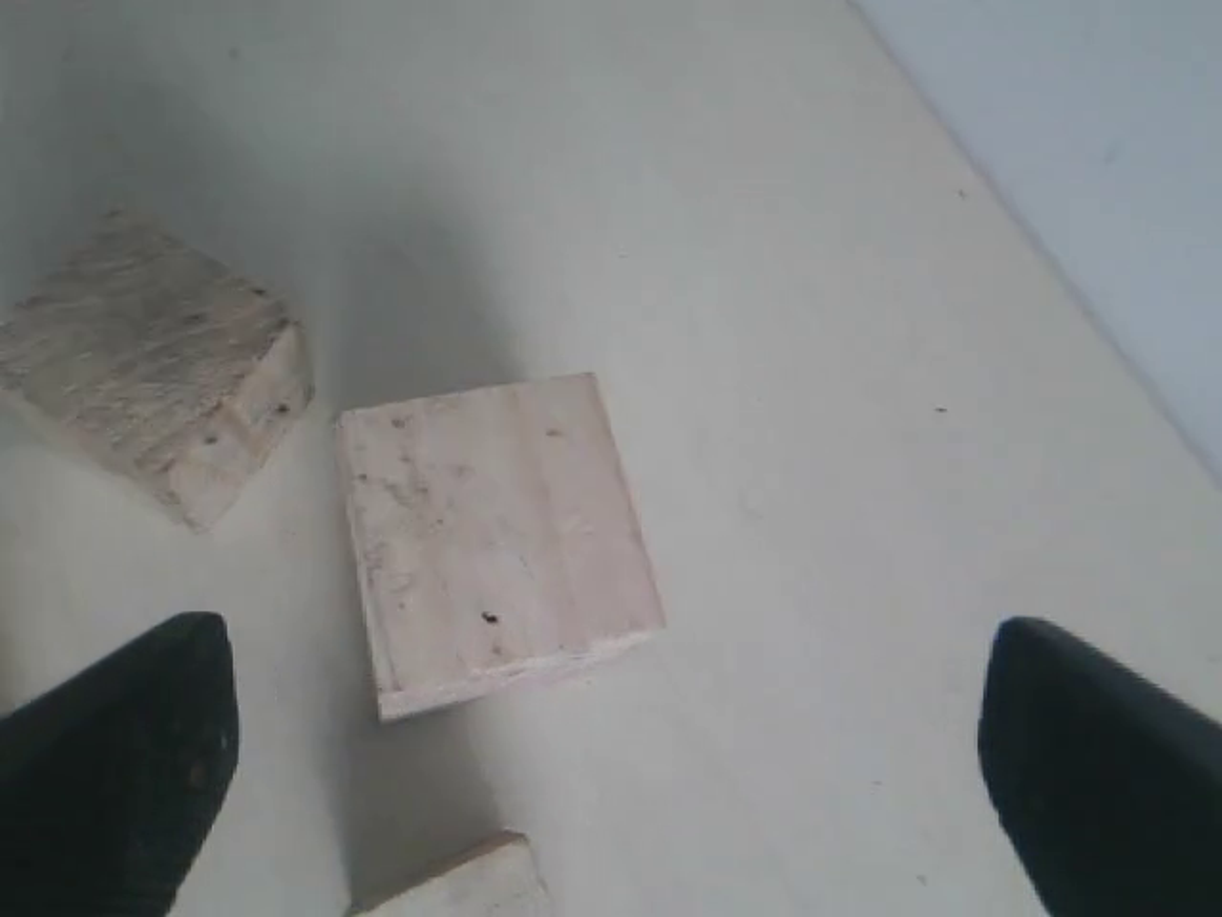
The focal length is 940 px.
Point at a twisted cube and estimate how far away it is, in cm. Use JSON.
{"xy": [155, 362], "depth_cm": 20.9}
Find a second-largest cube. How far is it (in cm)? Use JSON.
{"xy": [501, 543], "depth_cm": 19.5}
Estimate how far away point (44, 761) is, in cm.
8.2
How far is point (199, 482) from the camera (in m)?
0.22
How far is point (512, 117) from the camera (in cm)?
31.7
